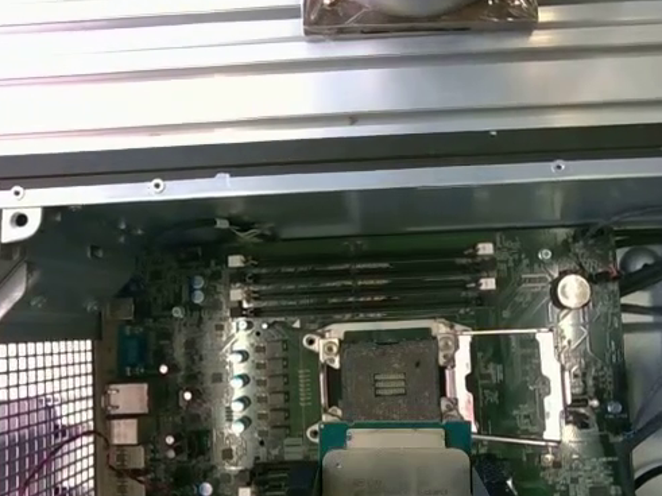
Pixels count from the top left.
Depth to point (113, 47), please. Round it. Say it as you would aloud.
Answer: Thirty-nine centimetres.
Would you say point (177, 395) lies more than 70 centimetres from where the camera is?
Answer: No.
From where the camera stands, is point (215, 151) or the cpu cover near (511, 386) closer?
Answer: Point (215, 151).
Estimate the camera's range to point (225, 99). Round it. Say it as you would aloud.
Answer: Thirty-eight centimetres.
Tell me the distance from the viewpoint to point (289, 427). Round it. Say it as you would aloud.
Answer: Thirty-two centimetres.
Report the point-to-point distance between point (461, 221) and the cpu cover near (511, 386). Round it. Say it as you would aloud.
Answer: Ten centimetres.
